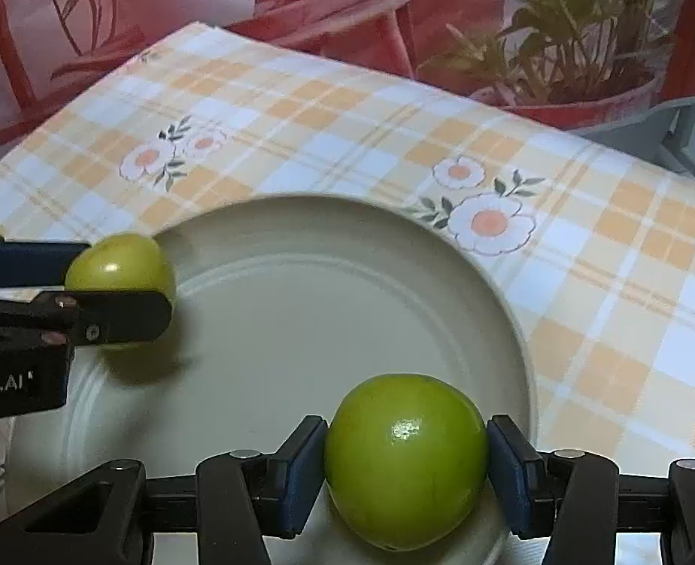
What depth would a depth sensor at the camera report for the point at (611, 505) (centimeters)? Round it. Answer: Roughly 7 cm.
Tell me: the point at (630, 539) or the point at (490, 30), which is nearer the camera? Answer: The point at (630, 539).
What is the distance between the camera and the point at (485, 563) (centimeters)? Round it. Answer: Roughly 13 cm.
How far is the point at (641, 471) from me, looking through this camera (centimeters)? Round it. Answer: Roughly 17 cm.
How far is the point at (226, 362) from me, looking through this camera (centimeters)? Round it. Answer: Roughly 22 cm.
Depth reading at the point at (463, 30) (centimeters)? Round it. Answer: Roughly 60 cm.
